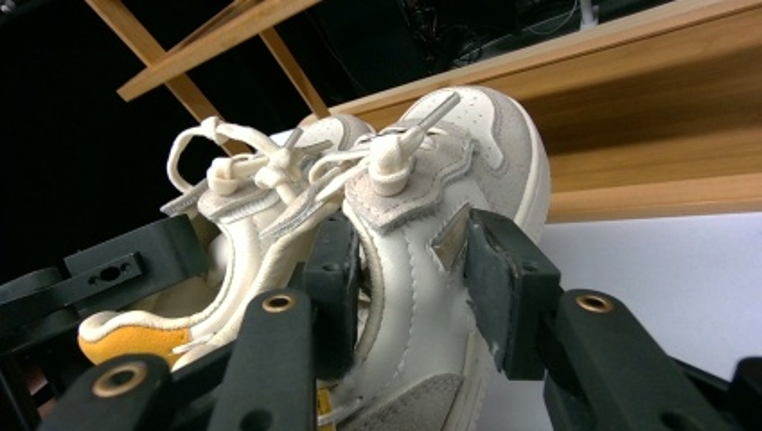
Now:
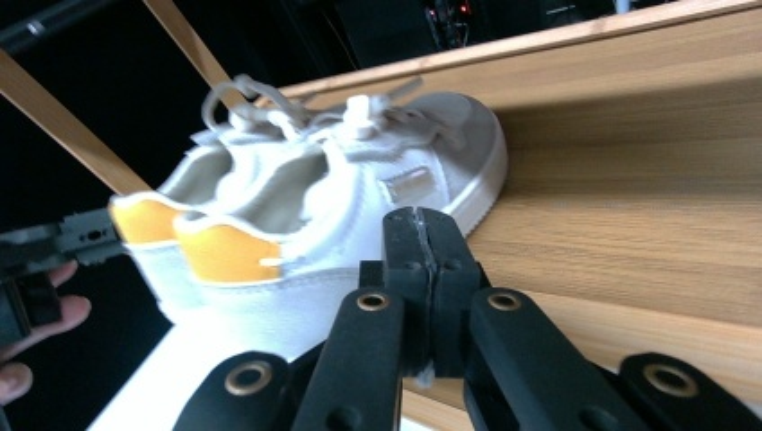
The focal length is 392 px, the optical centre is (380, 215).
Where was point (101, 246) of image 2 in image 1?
moved
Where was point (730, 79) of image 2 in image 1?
out of view
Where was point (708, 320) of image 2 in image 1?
out of view
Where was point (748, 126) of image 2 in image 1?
out of view
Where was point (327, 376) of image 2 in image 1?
on the gripper
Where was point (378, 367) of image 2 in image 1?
on the gripper
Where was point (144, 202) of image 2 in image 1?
moved
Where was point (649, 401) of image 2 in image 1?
on the gripper
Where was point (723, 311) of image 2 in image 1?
out of view
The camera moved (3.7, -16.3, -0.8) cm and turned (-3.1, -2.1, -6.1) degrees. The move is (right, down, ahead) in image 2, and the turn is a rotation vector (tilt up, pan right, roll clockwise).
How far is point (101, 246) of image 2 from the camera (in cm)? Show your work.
Match in image 1: it moved, so can't triangulate
Depth by eye: about 19.3 cm
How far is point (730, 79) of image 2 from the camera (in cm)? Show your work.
Match in image 1: out of view, so can't triangulate
Depth by eye: about 16.7 cm
